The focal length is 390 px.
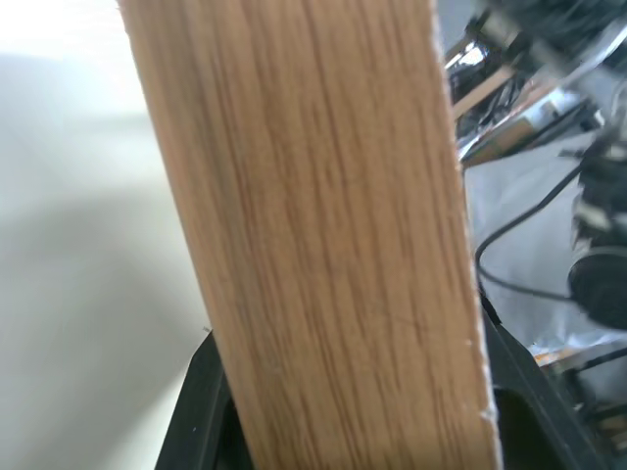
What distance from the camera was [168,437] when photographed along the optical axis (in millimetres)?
60

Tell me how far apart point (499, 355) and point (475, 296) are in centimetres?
2.2

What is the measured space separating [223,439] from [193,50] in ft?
0.19

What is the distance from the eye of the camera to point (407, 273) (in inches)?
2.15

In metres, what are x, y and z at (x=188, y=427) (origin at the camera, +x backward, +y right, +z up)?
(-0.061, -0.020, -0.030)

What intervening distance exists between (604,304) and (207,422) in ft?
1.10

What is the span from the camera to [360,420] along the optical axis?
57 mm

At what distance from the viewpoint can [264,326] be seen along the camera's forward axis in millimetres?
56

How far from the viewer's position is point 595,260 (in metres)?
0.29

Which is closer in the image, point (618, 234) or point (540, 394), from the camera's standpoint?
point (540, 394)

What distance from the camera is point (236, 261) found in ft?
0.18

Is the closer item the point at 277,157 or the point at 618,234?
the point at 277,157

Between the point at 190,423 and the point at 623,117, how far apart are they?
0.30 metres

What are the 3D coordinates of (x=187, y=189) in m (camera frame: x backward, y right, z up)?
(-0.055, -0.018, 0.007)

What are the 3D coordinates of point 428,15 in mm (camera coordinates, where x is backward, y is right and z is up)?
(-51, 15, 30)

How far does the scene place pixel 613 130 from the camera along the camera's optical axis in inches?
9.71

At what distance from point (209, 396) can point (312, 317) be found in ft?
0.08

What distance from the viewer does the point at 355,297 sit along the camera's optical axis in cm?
5.5

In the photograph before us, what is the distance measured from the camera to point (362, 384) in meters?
0.06

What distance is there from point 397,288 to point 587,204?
0.977ft
